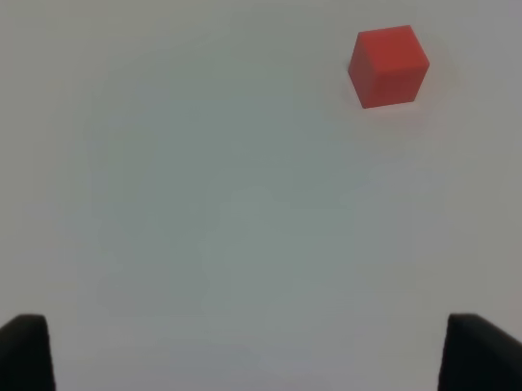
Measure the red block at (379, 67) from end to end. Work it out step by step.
Actual size ≈ 5.7 cm
Edge pixels: (349, 72), (428, 60)
Size in pixels = √((428 − 349)² + (72 − 60)²) = 80 px
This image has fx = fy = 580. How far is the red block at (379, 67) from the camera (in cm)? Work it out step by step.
Distance = focal length × actual size ÷ size in pixels = 580 × 5.7 ÷ 80 = 41.3 cm
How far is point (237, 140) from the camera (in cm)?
40.3
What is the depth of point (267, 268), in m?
0.350
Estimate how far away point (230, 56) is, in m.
0.446
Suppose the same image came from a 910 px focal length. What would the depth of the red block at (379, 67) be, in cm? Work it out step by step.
Distance = focal length × actual size ÷ size in pixels = 910 × 5.7 ÷ 80 = 64.8 cm
